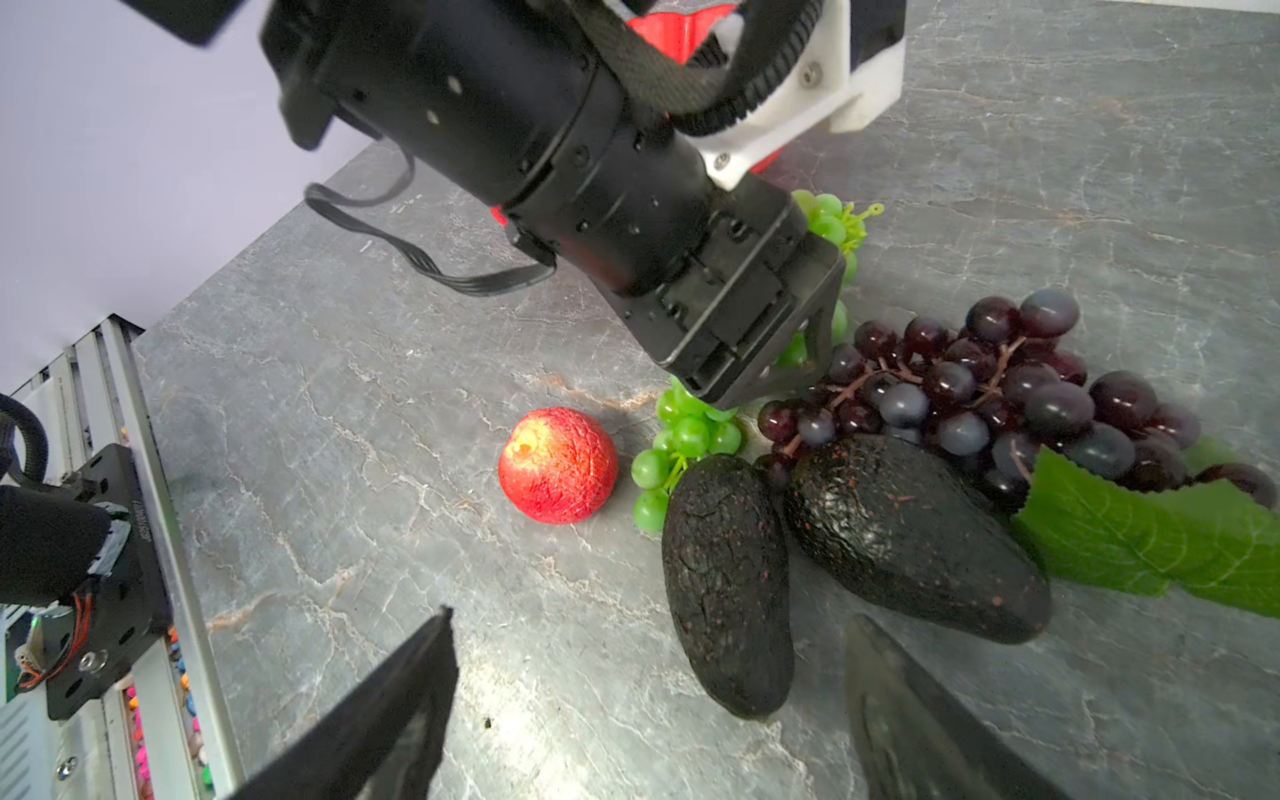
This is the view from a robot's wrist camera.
Please estimate how far the small red apple located at (557, 465) lies from the dark bumpy avocado located at (722, 531). -> 8.1 cm
Not the length, the width: how wide is the small red apple? -> 5.6 cm
Looking at the picture, what's the actual width of the dark bumpy avocado located at (722, 531)? -> 4.7 cm
Given the small red apple and the dark bumpy avocado located at (722, 531), return the one farther from the camera. -> The small red apple
